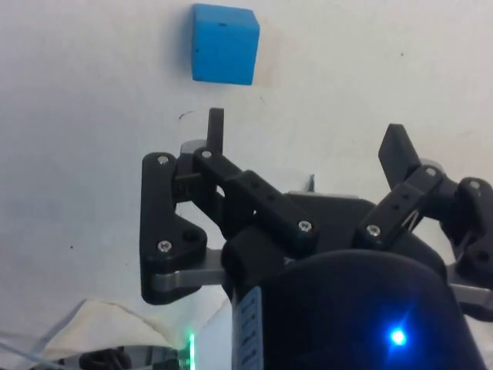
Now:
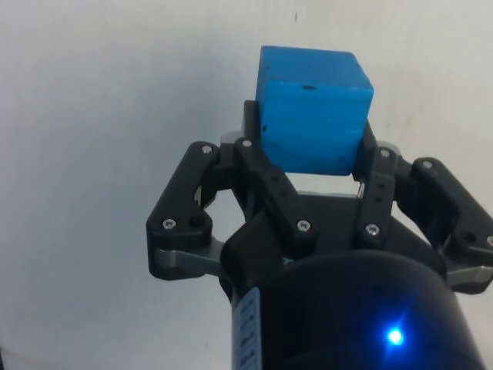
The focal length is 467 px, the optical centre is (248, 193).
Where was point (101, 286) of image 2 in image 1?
[72, 145]
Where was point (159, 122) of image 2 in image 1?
out of view
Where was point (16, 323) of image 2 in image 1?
out of view
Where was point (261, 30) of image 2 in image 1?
out of view
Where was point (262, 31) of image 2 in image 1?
out of view
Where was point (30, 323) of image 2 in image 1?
out of view
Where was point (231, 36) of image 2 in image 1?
out of view
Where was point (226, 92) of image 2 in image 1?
out of view
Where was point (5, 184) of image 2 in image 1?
out of view
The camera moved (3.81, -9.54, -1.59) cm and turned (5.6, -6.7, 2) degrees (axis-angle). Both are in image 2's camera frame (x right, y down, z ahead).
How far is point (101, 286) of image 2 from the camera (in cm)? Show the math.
Same point in image 1: (72, 145)
Lens distortion: small
Corrected for the turn = (72, 145) rotated by (-5.6, 6.7, -2) degrees = (132, 197)
Parallax in y = 197 − 286 = -89 px
Pixels from centre = 197 − 193 = 4 px
Depth = (focal length × move down − pixels from centre × move ahead) / parallax = (467 × (-9.54) − 4 × (-1.59)) / (-89) = (-4455.18 − (-6.36)) / (-89) = -4448.82 / (-89) = 50.0 cm
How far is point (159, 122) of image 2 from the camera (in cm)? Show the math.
Same point in image 1: out of view, so can't triangulate
Estimated depth ≈ 41.3 cm
